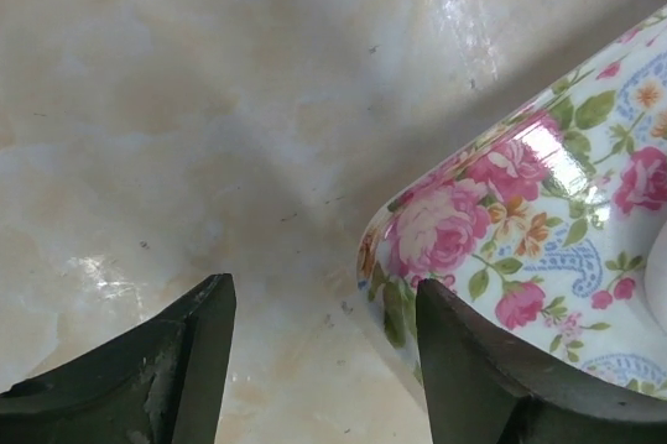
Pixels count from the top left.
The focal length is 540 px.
(1) What depth does the camera see the flowered tray @ <525, 224> at, in m? Number only.
Solution: 0.158
(2) To grab the flowered tray @ <525, 224>, do I steer left or right?
Solution: right
